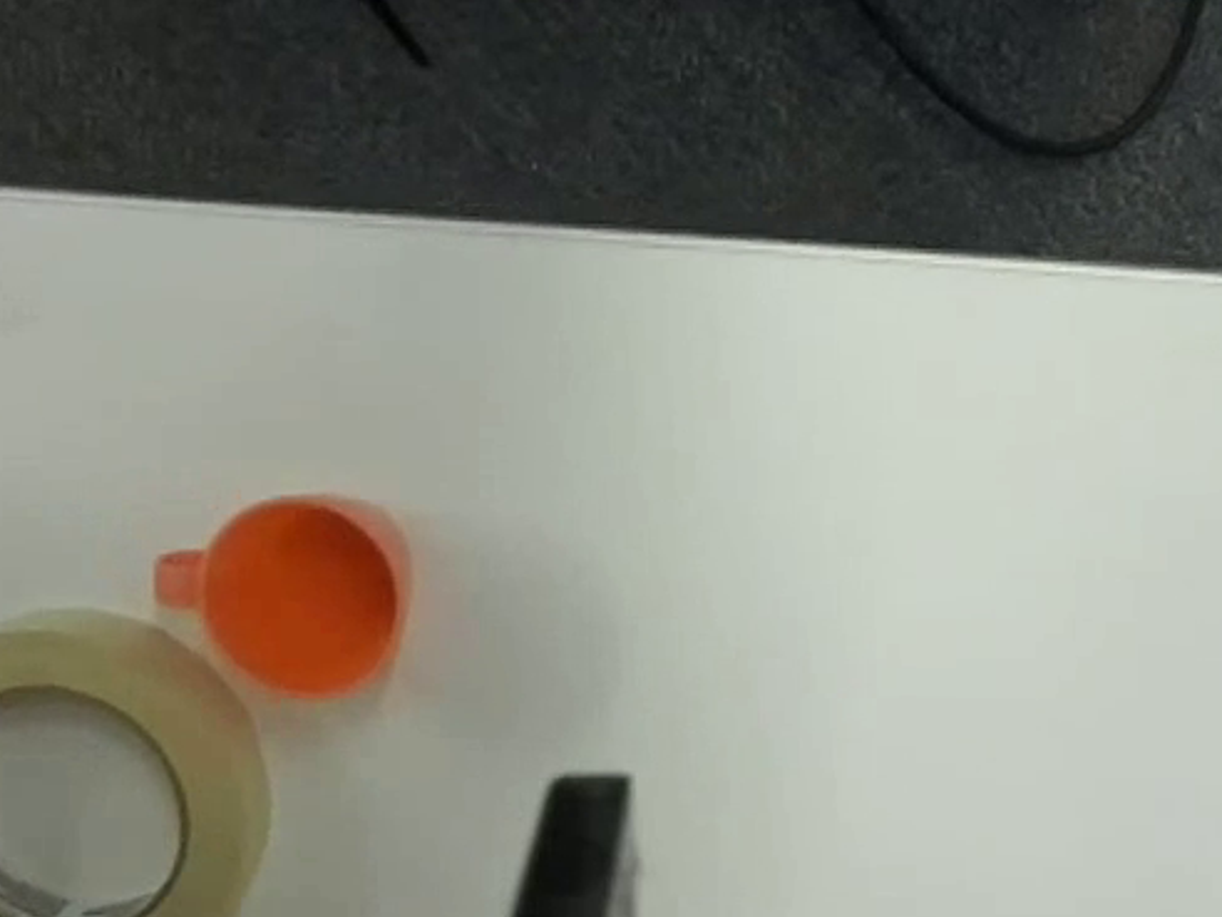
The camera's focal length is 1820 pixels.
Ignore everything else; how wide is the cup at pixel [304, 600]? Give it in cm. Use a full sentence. The true width of the cup at pixel [304, 600] is 7.7 centimetres.
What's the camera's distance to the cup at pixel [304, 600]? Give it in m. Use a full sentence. The z-distance from the camera to the cup at pixel [304, 600] is 0.536 metres.
